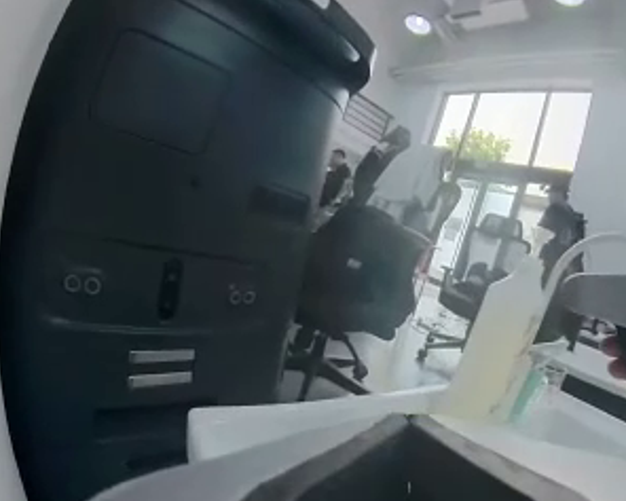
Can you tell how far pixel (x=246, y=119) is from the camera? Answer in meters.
Its depth is about 0.461 meters.
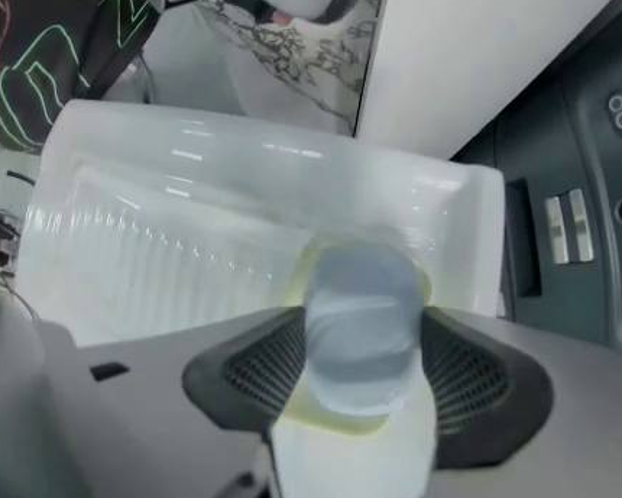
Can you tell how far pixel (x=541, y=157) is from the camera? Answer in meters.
Its depth is about 0.197 meters.
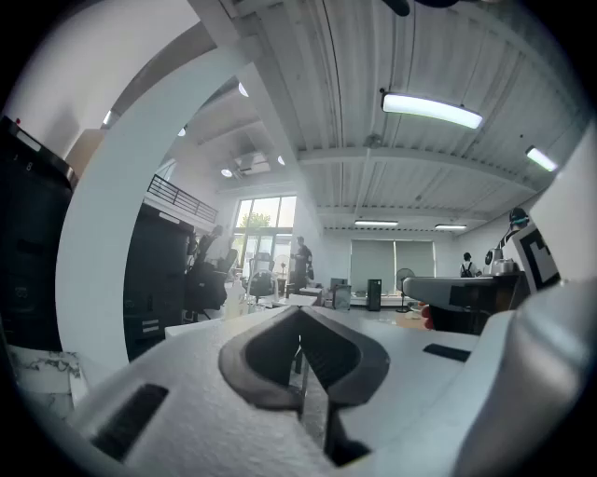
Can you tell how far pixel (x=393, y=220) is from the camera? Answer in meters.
Its depth is about 3.378 meters.
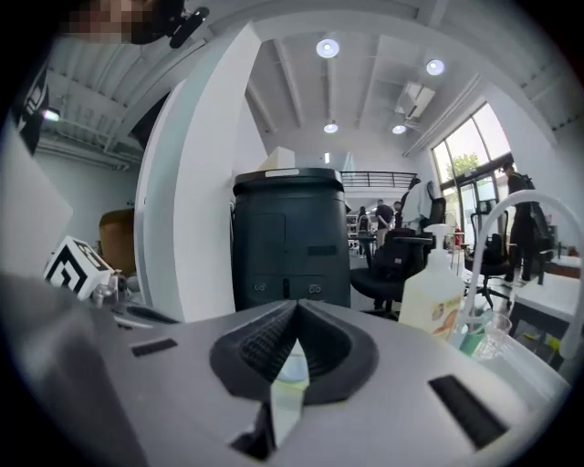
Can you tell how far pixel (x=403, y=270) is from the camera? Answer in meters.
Its depth is about 0.762 meters.
